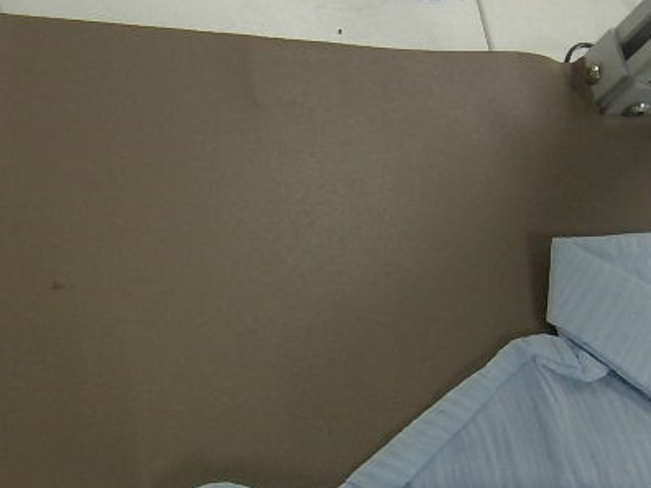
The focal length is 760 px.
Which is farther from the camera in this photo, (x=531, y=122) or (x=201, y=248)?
(x=531, y=122)

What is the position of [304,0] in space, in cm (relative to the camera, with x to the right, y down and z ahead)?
(-1.4, -15.6, 50.8)

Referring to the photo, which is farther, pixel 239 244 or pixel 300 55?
pixel 300 55

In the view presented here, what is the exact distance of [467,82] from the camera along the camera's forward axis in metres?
0.37

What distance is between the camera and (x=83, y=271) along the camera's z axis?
10.58 inches

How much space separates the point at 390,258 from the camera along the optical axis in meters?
0.32

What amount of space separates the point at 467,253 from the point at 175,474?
15.4cm

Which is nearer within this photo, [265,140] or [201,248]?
[201,248]

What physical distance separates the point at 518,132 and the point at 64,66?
203 mm

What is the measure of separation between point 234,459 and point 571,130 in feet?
0.74

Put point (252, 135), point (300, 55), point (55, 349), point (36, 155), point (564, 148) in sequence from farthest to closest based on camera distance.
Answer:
point (564, 148), point (300, 55), point (252, 135), point (36, 155), point (55, 349)

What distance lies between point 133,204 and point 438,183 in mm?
132

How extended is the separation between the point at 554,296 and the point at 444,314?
1.93 inches

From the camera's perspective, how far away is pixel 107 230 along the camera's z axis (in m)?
0.28

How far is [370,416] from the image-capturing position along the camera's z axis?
28.2 centimetres

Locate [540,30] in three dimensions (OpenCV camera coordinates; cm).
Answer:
(14.9, -14.9, 56.8)

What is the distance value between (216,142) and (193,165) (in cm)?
1.5

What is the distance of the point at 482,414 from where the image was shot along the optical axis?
0.30m

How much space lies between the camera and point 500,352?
0.31 meters

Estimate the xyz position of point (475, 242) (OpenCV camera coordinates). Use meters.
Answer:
(0.063, 0.000, 0.333)

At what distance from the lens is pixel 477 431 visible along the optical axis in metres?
0.29

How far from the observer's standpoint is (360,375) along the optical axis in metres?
0.29

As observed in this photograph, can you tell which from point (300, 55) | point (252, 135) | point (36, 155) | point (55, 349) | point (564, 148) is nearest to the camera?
point (55, 349)
